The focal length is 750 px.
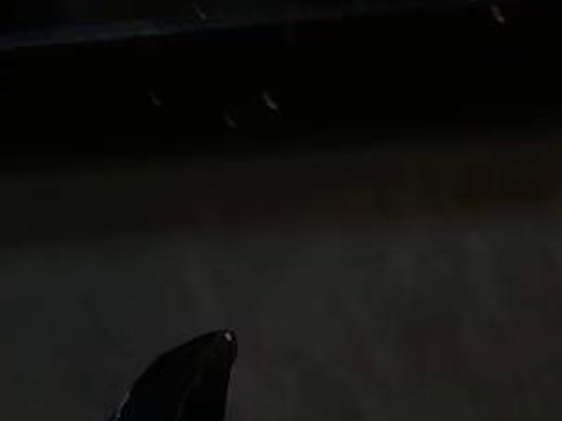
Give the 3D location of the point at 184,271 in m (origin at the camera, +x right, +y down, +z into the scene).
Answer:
(-0.046, 0.029, 0.367)

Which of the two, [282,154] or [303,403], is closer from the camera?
[282,154]

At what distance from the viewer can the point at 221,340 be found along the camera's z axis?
102mm

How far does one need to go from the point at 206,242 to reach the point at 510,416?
18.6cm

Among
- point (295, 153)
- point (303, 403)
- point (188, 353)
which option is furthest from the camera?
point (303, 403)

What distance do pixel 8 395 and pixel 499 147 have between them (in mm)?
294

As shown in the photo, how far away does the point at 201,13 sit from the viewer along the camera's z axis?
0.290 m

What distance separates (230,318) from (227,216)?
0.193ft

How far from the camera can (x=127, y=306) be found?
381mm

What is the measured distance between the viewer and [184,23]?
285 mm

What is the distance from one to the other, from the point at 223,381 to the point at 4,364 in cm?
34.2

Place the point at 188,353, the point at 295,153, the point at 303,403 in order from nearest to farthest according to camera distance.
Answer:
the point at 188,353 < the point at 295,153 < the point at 303,403

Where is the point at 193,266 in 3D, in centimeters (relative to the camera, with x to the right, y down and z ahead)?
(-4.1, 2.6, 36.4)

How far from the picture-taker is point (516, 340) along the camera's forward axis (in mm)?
360

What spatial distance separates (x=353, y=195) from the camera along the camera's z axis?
33.4 cm

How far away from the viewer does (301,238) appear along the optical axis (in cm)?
34.9

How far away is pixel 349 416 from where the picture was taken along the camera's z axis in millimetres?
398

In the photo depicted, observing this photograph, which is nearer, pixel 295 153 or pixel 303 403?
pixel 295 153

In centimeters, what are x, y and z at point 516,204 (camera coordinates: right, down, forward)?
(10.5, -0.3, 32.4)

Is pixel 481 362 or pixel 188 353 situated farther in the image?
pixel 481 362

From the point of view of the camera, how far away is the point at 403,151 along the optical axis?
32.0cm

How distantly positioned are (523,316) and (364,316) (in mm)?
78

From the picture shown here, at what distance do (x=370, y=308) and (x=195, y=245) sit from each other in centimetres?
8.9
